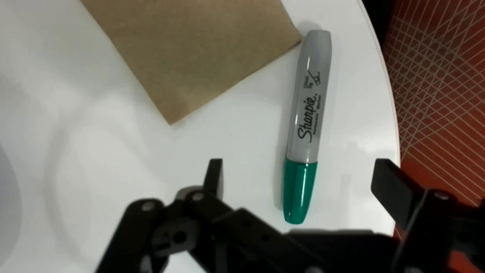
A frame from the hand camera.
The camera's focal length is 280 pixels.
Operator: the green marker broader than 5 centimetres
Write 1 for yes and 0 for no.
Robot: 0
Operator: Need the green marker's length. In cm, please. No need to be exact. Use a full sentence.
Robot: In real life, the green marker is about 14 centimetres long.
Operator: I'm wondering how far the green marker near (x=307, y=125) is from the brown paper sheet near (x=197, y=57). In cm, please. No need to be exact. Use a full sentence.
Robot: The straight-line distance between the brown paper sheet and the green marker is 9 centimetres.
